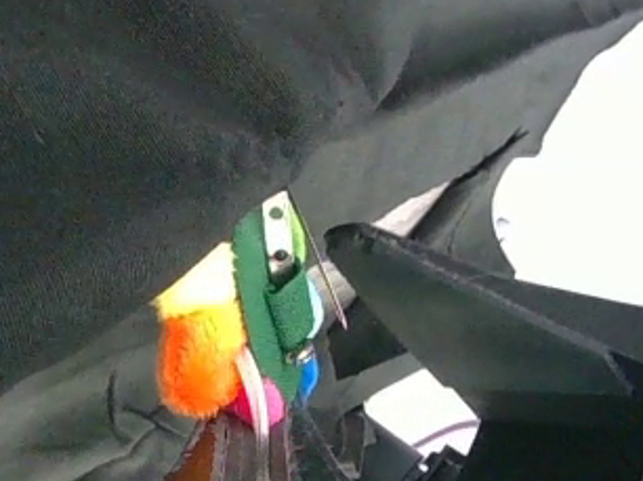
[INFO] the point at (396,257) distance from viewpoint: 19 centimeters
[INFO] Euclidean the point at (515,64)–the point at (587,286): 32 centimeters
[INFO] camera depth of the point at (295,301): 15 centimeters
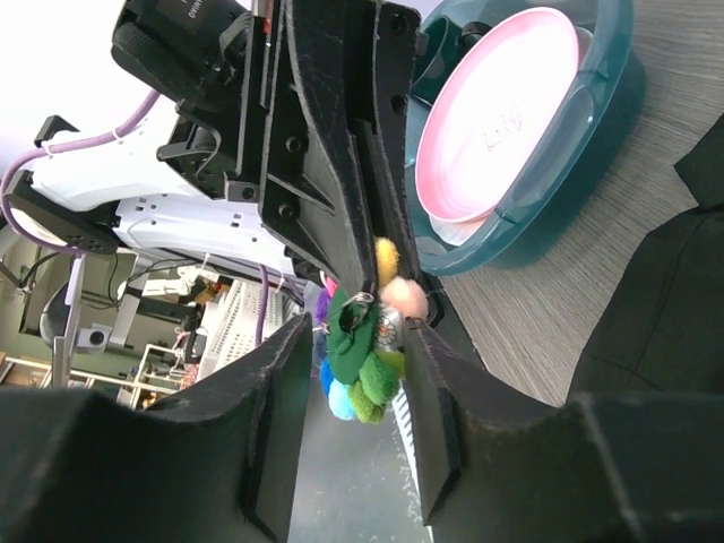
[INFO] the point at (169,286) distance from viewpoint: 132 centimeters
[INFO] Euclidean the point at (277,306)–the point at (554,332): 66 centimeters
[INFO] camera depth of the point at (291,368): 11 centimeters
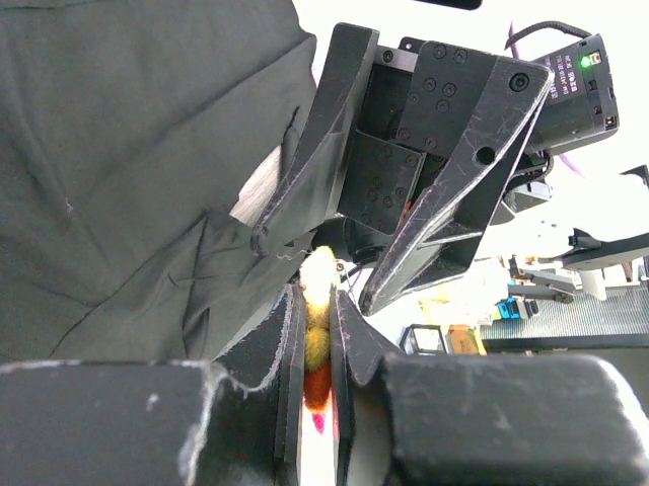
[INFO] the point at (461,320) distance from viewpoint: 92 centimeters
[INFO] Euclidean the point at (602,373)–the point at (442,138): 17 centimeters
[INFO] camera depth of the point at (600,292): 91 centimeters
